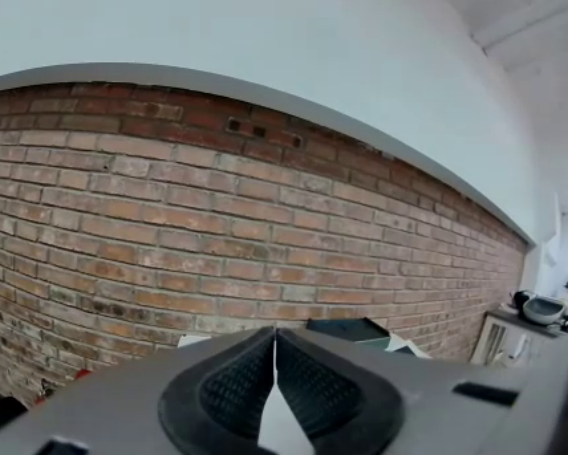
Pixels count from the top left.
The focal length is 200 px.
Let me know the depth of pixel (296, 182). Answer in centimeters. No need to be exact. Around 60 cm
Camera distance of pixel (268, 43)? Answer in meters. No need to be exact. Around 0.41 m
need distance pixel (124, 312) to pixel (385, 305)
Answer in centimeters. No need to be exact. Around 91 cm
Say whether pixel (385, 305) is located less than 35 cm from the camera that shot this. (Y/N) N
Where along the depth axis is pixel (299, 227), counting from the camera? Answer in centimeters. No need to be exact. Around 60 cm
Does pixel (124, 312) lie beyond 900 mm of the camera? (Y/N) N
